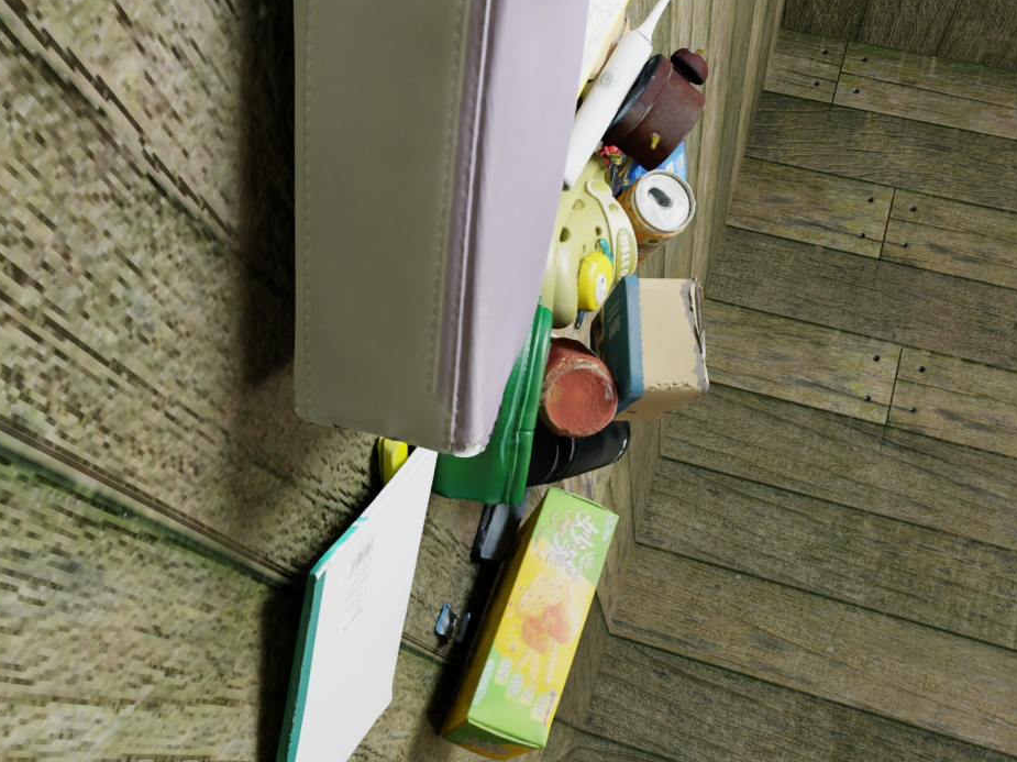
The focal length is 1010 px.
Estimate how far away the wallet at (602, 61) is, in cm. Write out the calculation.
Edge pixels: (627, 19), (577, 104)
Real size across the line of sight ≈ 8.2 cm
Apparent size = sqrt((627 - 577)^2 + (104 - 19)^2) = 99 px
Depth = focal length * real size / apparent size = 1010 * 8.2 / 99 = 83.7 cm
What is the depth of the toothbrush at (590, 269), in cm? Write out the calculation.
Edge pixels: (602, 181), (592, 311)
Real size across the line of sight ≈ 14.0 cm
Apparent size = sqrt((602 - 592)^2 + (311 - 181)^2) = 130 px
Depth = focal length * real size / apparent size = 1010 * 14.0 / 130 = 108.8 cm
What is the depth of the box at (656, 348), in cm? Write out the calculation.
Edge pixels: (649, 278), (649, 419)
Real size across the line of sight ≈ 10.4 cm
Apparent size = 419 - 278 = 141 px
Depth = focal length * real size / apparent size = 1010 * 10.4 / 141 = 74.5 cm
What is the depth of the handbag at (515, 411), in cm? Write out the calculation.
Edge pixels: (540, 304), (509, 505)
Real size across the line of sight ≈ 12.8 cm
Apparent size = sqrt((540 - 509)^2 + (505 - 304)^2) = 203 px
Depth = focal length * real size / apparent size = 1010 * 12.8 / 203 = 63.7 cm
